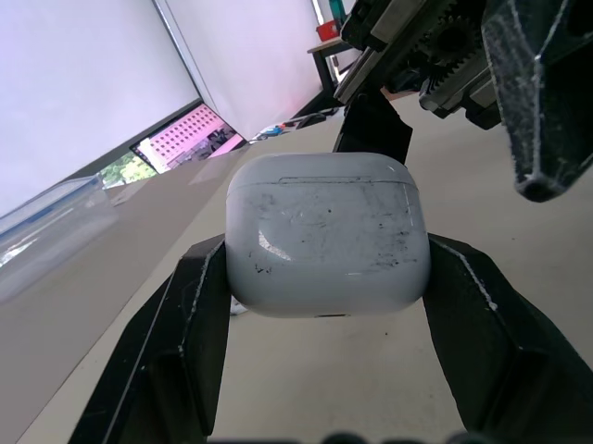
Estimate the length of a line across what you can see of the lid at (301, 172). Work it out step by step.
Actual size ≈ 4.6 cm
Opposite edges: (235, 175), (406, 168)
Size in pixels = √((406 − 235)² + (175 − 168)²) = 171 px
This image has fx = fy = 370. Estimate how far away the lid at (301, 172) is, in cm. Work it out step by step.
Distance = focal length × actual size / size in pixels = 370 × 4.6 / 171 = 10.0 cm
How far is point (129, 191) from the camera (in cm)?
67.6
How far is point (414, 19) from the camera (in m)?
0.101
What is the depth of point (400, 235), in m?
0.087
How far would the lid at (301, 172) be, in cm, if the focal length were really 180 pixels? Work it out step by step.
Distance = focal length × actual size / size in pixels = 180 × 4.6 / 171 = 4.8 cm
